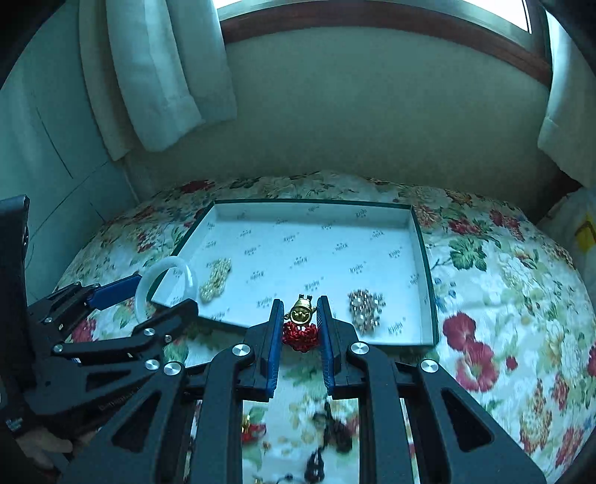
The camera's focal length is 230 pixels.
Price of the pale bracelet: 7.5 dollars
I want to know how far the spot at pixel (351, 236) is from the point at pixel (300, 337). I need it in centimetres. A rough figure will do.

23 cm.

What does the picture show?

Black grippers with blue tips are handling small jewelry-like items around a shallow white box on a floral cloth.

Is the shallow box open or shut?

Open

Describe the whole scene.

A shallow white box with a dark rim lies on a floral cloth, with small jewelry-like items inside it. Black gripper arms with blue tips reach in from the bottom and left, and one holds a pale ring-shaped item. Behind are a plain wall, pale curtains and part of a window.

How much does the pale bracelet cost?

7.5 dollars

